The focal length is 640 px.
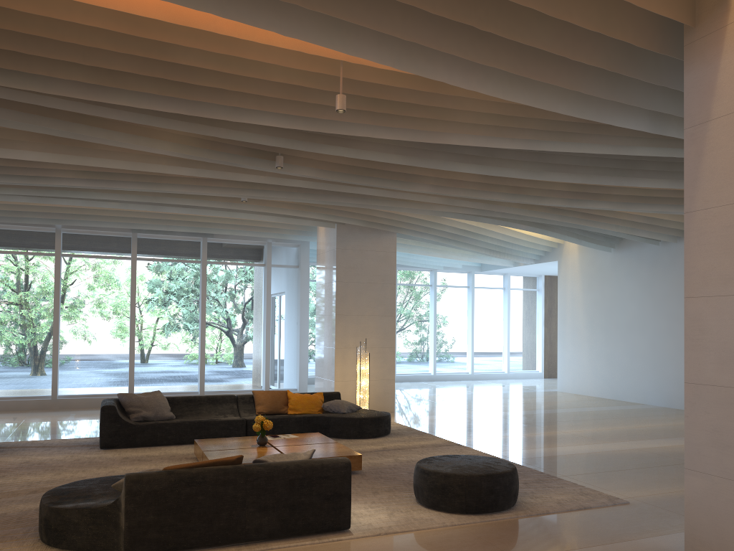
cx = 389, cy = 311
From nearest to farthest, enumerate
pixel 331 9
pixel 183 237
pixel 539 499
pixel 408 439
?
pixel 331 9
pixel 539 499
pixel 408 439
pixel 183 237

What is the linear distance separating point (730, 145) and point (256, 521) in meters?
4.29

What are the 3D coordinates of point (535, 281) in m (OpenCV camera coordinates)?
(5.03, -1.05, 21.78)

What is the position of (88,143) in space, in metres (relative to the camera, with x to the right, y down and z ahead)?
(-3.46, -1.95, 7.32)

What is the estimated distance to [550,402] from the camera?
14.4 metres

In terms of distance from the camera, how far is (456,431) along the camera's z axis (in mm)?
10126

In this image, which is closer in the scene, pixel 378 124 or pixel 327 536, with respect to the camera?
pixel 327 536

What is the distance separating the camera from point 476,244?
14.8 metres

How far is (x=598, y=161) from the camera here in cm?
790

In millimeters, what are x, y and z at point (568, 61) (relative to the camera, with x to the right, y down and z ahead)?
(1453, -2035, 5160)

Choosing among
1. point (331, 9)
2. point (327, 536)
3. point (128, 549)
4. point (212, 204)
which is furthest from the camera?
point (212, 204)

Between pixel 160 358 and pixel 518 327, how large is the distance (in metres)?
12.3

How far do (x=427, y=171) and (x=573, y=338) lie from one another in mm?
9404

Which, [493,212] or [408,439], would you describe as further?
[493,212]

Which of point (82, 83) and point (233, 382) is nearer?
point (82, 83)

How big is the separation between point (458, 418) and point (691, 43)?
315 inches

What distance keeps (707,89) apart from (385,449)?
5.71 m

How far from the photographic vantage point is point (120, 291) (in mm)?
12945

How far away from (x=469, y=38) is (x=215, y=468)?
365cm

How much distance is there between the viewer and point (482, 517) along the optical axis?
17.9ft

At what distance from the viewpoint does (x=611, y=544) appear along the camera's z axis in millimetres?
4835

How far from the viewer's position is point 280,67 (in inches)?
217

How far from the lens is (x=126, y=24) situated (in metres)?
4.81
